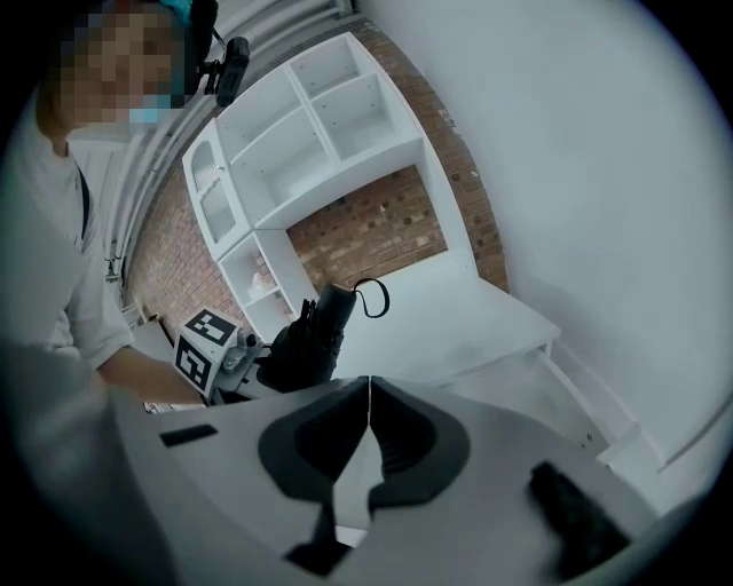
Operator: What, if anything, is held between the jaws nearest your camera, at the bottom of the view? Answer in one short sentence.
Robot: Those jaws are closed and aren't holding anything.
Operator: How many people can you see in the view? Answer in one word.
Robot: One
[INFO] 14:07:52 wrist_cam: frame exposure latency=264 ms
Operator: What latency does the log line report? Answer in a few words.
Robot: 264 ms
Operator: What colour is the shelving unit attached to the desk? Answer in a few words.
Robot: It is white.
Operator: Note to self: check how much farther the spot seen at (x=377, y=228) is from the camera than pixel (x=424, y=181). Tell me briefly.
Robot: Around 197 mm deeper.
